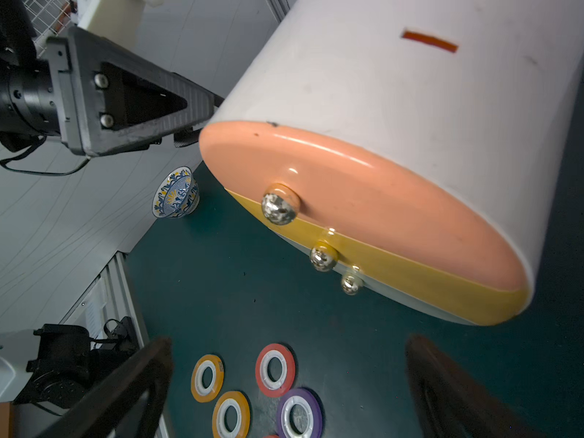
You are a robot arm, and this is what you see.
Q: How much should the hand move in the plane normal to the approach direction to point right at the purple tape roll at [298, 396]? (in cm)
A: right: 1.7 centimeters, then down: 21.2 centimeters
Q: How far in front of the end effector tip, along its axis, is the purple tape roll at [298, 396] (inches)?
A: 4.1 inches
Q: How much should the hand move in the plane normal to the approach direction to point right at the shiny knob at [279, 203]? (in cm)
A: left: 0.5 centimeters, then up: 4.3 centimeters
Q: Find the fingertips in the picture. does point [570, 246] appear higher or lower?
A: higher
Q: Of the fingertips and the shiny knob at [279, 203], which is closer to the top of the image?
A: the shiny knob at [279, 203]
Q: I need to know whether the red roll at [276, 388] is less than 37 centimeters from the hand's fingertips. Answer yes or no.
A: yes
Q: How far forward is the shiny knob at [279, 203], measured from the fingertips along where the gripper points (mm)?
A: 40 millimeters
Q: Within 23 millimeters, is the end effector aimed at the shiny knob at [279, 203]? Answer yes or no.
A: no
